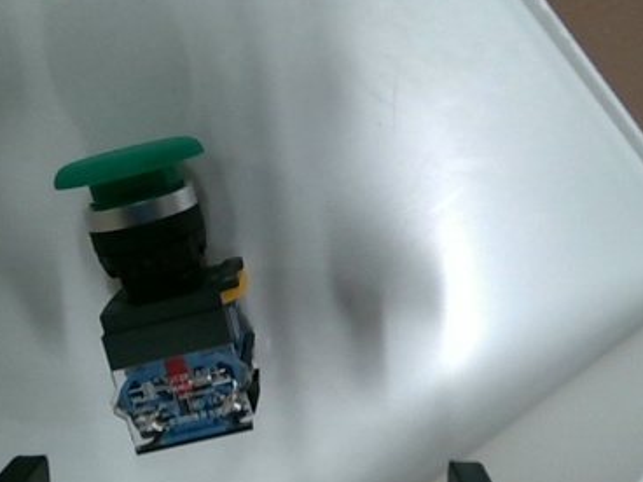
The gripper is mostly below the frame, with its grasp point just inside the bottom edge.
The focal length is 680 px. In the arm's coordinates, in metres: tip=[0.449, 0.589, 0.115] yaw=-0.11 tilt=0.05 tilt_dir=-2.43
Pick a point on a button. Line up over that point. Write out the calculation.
Button: at (161, 316)
Spot straight below the gripper: (268, 403)
Error right in the image: about -0.024 m
Error up in the image: about 0.038 m
Image right, in the arm's axes = (cos(yaw), sin(yaw)) = (cos(-0.11), sin(-0.11)) = (0.994, -0.110)
Image up, in the arm's axes = (-sin(yaw), cos(yaw)) = (0.110, 0.994)
Move = error right * image right + error up * image up = -0.024 * (0.994, -0.110) + 0.038 * (0.110, 0.994) = (-0.020, 0.040) m
New position = tip + move = (0.449, 0.589) + (-0.020, 0.040) = (0.429, 0.629) m
Length of the move = sqrt((-0.020)^2 + 0.040^2) = 0.045 m
Lined up to begin with (within 0.02 m)? 0.045 >= 0.02, so no
